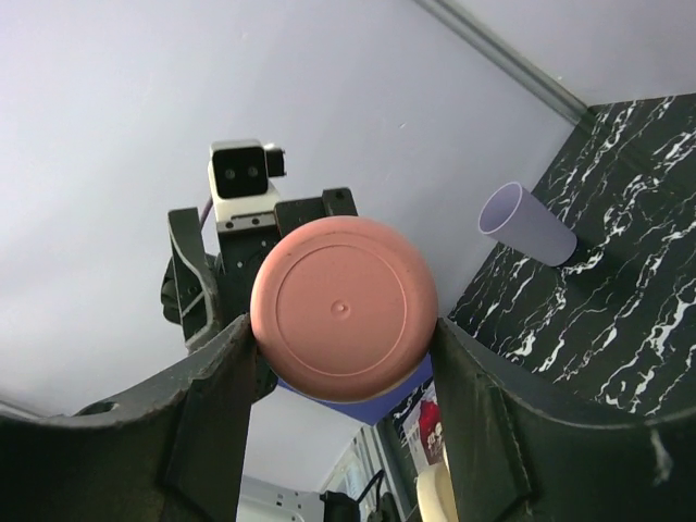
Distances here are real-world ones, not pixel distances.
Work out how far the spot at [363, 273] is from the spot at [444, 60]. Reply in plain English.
A string stretched from the spot at [363, 273] to the spot at [444, 60] would measure 730 mm.
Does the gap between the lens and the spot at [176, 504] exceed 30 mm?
Yep.
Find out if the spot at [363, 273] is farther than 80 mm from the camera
Yep.
